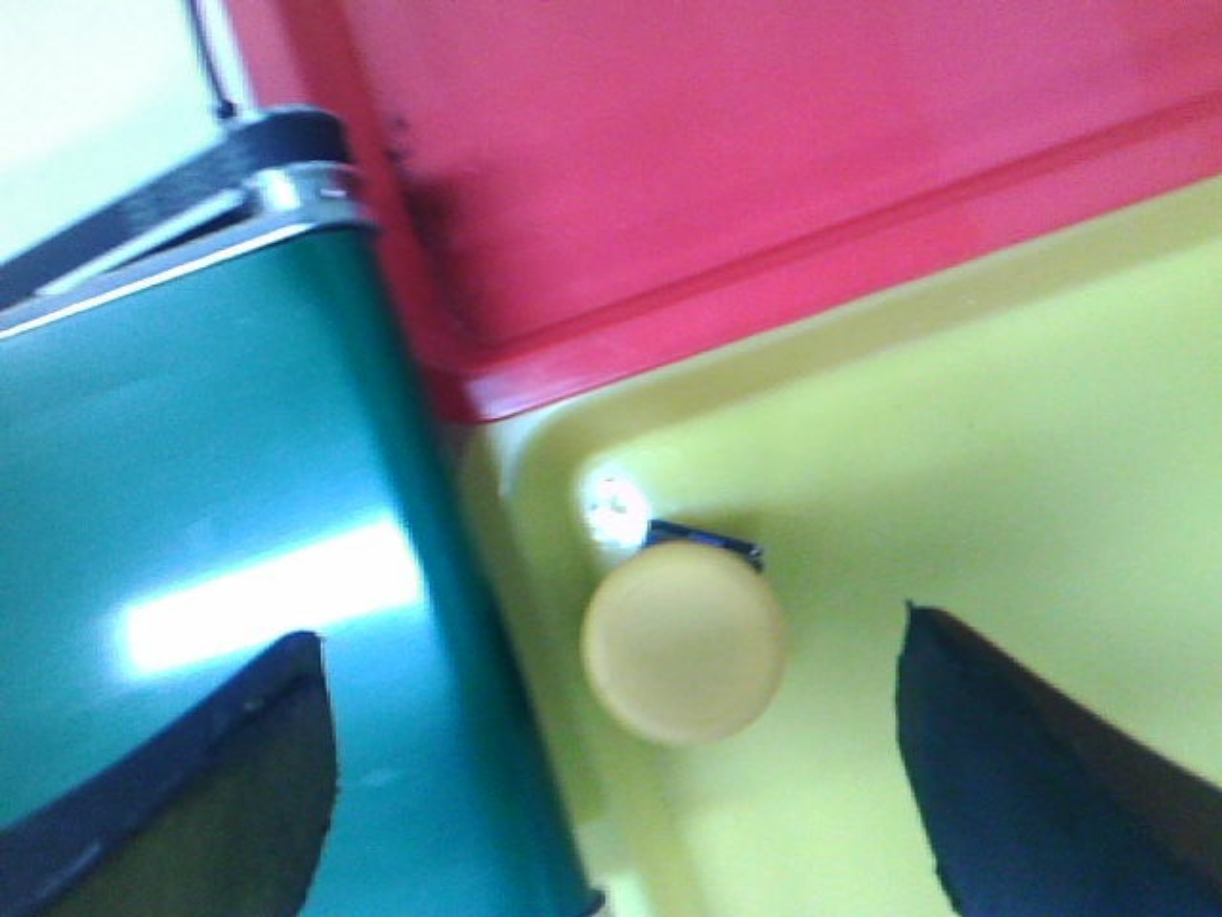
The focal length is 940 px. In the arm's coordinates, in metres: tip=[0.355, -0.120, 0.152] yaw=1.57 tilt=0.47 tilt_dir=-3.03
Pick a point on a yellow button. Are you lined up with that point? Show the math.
Yellow button: at (682, 644)
Spot straight below the gripper: (646, 642)
Offset right in the image: about 0.007 m
Offset up in the image: about -0.001 m
Image right, in the arm's axes = (cos(yaw), sin(yaw)) = (cos(1.57), sin(1.57)) = (0.001, 1.000)
Image up, in the arm's axes = (-sin(yaw), cos(yaw)) = (-1.000, 0.001)
Move = offset right * image right + offset up * image up = 0.007 * (0.001, 1.000) + (-0.001) * (-1.000, 0.001) = (0.001, 0.007) m
New position = tip + move = (0.355, -0.120) + (0.001, 0.007) = (0.356, -0.113) m
Length of the move = sqrt(0.001^2 + 0.007^2) = 0.007 m
Lined up (within 0.02 m)? 0.007 < 0.02, so yes
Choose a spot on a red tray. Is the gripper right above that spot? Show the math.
Red tray: at (764, 155)
Spot straight below the gripper: (646, 642)
Offset right in the image: about 0.033 m
Offset up in the image: about 0.119 m
Image right, in the arm's axes = (cos(yaw), sin(yaw)) = (cos(1.57), sin(1.57)) = (0.001, 1.000)
Image up, in the arm's axes = (-sin(yaw), cos(yaw)) = (-1.000, 0.001)
Move = offset right * image right + offset up * image up = 0.033 * (0.001, 1.000) + 0.119 * (-1.000, 0.001) = (-0.119, 0.033) m
New position = tip + move = (0.355, -0.120) + (-0.119, 0.033) = (0.236, -0.087) m
Length of the move = sqrt((-0.119)^2 + 0.033^2) = 0.123 m
Lined up (within 0.02 m)? 0.123 >= 0.02, so no
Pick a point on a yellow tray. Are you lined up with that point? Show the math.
Yellow tray: at (993, 440)
Spot straight below the gripper: (646, 642)
Offset right in the image: about 0.089 m
Offset up in the image: about 0.042 m
Image right, in the arm's axes = (cos(yaw), sin(yaw)) = (cos(1.57), sin(1.57)) = (0.001, 1.000)
Image up, in the arm's axes = (-sin(yaw), cos(yaw)) = (-1.000, 0.001)
Move = offset right * image right + offset up * image up = 0.089 * (0.001, 1.000) + 0.042 * (-1.000, 0.001) = (-0.042, 0.089) m
New position = tip + move = (0.355, -0.120) + (-0.042, 0.089) = (0.313, -0.031) m
Length of the move = sqrt((-0.042)^2 + 0.089^2) = 0.098 m
Lined up (within 0.02 m)? 0.098 >= 0.02, so no
